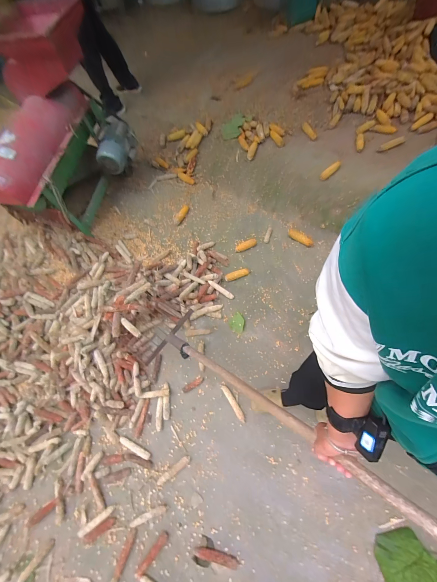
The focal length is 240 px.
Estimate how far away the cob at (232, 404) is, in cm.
113.6
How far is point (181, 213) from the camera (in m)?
1.635
